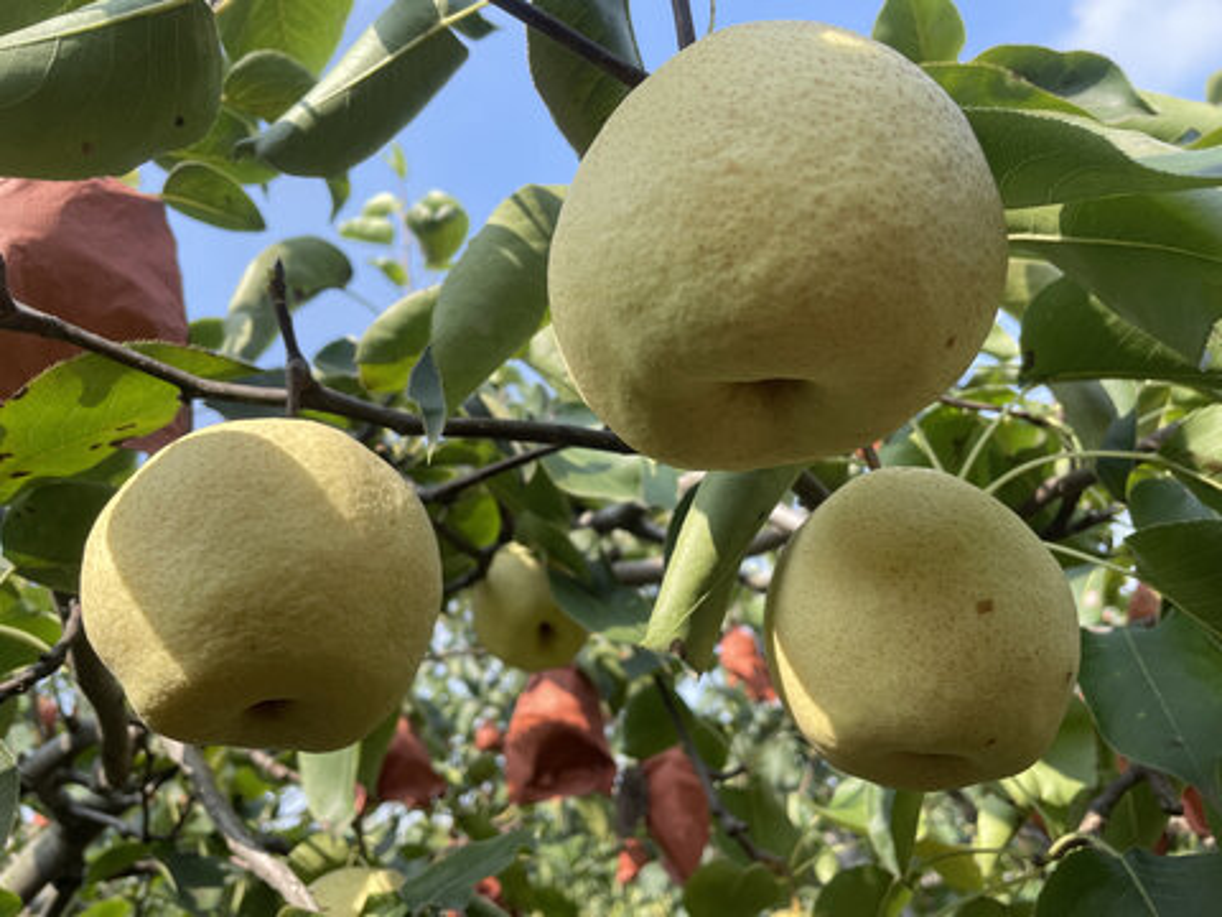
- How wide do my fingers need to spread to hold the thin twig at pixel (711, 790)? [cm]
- 0.5 cm.
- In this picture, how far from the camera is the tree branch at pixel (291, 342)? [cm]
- 49.3 cm.
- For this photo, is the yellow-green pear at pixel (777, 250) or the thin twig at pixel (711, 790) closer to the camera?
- The yellow-green pear.
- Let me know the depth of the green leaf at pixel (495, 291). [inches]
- 19.8 in.
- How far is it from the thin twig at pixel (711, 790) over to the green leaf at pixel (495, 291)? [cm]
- 41.3 cm.
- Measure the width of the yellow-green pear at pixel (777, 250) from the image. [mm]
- 89 mm.
